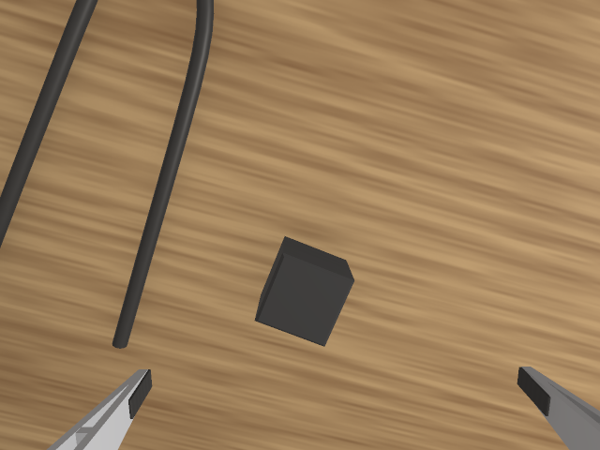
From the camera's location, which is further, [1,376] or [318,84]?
[1,376]

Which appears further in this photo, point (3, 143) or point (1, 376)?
point (1, 376)

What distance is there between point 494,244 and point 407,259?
41 millimetres

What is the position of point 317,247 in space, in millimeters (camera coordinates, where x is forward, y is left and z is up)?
(188, -8, -10)

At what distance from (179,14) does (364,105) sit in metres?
0.09

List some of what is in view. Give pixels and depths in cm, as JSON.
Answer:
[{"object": "block", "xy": [305, 292], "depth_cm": 16.0}]

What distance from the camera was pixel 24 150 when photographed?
17.2 cm

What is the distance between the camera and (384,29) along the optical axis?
16.9cm

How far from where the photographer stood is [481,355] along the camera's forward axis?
0.20 metres

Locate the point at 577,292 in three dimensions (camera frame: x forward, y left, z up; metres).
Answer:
(0.193, -0.131, -0.032)

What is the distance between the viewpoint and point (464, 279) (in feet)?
0.63

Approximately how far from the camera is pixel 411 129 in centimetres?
17.8

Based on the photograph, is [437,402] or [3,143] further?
[437,402]

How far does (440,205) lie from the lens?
0.18 metres

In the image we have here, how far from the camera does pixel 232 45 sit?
17.0cm

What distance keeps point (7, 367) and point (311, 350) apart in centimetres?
14.9

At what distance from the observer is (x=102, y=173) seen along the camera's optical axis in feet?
0.59

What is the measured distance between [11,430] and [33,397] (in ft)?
0.08
